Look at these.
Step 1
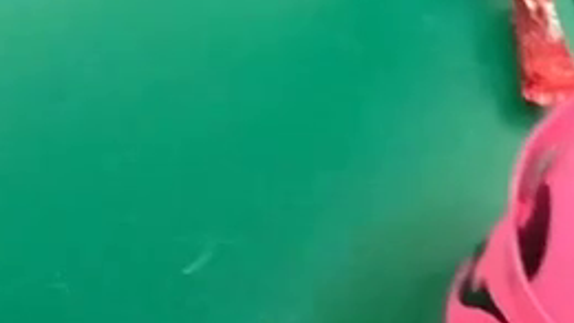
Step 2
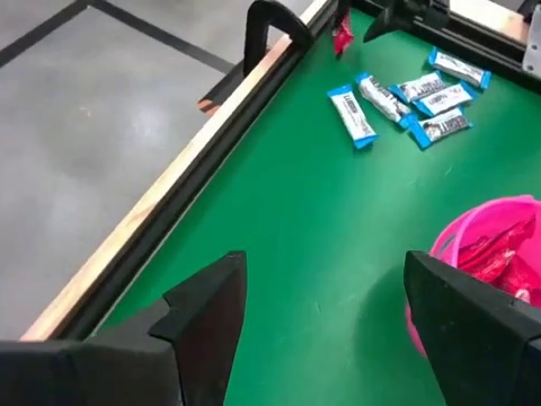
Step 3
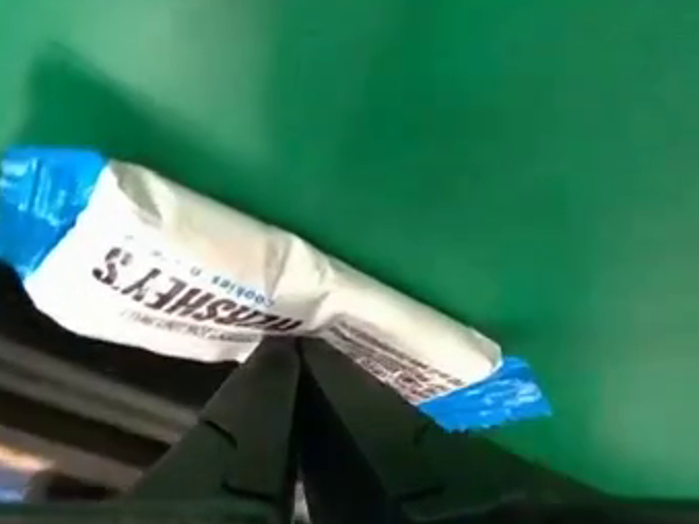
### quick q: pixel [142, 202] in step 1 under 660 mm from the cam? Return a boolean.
true

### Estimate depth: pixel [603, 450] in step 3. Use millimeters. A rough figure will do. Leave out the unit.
168

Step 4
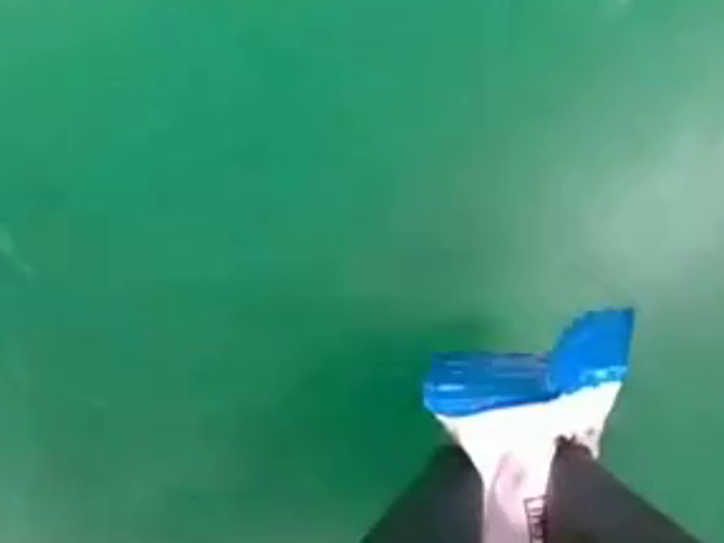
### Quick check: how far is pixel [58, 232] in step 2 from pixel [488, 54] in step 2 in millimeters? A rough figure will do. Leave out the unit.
1288

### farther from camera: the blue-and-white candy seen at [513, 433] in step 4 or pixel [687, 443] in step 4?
pixel [687, 443] in step 4

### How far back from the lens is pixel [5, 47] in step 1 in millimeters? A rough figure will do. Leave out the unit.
296

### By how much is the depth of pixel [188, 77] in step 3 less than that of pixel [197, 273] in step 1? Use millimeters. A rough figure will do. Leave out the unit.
191

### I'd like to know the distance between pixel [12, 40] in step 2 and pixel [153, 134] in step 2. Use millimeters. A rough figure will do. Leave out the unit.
786

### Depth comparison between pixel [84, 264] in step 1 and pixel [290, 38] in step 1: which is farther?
pixel [290, 38] in step 1

